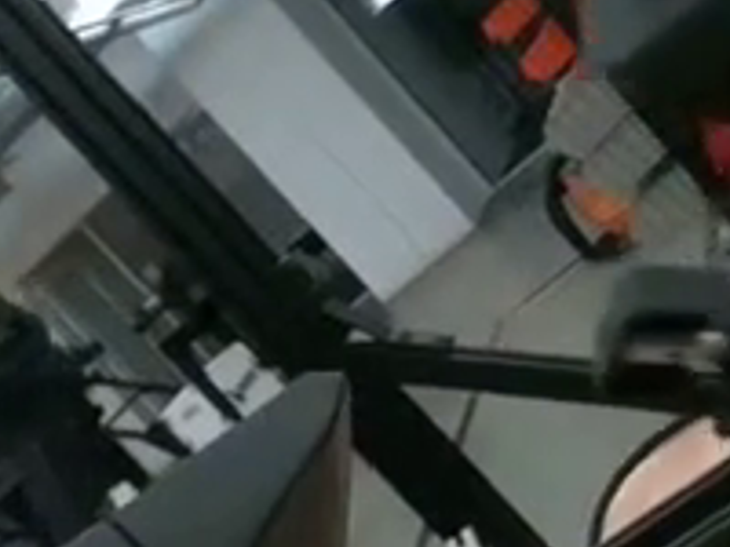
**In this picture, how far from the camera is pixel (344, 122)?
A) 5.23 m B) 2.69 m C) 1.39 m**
A

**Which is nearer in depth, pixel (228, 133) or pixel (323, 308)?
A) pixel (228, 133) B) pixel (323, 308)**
B

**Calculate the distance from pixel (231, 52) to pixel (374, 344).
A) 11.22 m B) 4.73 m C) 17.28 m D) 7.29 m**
B

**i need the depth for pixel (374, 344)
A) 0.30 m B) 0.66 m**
B

